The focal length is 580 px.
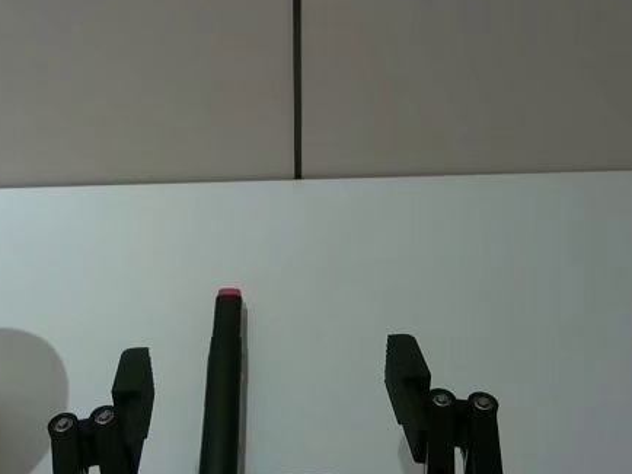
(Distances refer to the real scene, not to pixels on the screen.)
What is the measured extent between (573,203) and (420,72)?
0.407ft

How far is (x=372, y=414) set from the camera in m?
0.26

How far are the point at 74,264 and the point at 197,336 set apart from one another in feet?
0.29

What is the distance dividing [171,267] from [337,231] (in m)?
0.10

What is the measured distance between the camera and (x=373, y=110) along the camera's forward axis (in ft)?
1.09

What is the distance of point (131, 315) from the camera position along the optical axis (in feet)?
0.95

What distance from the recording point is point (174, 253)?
0.32m

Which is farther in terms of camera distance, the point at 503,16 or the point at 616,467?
the point at 503,16

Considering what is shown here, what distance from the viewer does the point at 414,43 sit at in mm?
301

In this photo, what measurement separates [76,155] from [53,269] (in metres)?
0.08

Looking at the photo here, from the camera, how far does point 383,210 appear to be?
348 millimetres

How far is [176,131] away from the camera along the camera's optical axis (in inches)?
13.14

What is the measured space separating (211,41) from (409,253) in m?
0.16

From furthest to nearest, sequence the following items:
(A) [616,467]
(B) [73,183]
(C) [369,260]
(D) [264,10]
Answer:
(B) [73,183] > (C) [369,260] > (D) [264,10] > (A) [616,467]

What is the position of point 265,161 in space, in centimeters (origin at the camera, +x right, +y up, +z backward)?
(-3.2, 4.7, -35.4)

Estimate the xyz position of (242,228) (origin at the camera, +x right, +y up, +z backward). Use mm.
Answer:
(-43, 5, -335)

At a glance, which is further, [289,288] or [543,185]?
[543,185]

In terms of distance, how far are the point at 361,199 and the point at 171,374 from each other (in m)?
0.15

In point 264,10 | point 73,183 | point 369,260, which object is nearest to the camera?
point 264,10

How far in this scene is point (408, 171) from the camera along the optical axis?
36.7 centimetres

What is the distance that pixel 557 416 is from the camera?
263 millimetres

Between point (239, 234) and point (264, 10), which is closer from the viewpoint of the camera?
point (264, 10)

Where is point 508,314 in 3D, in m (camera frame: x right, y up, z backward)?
(0.095, -0.038, -0.299)
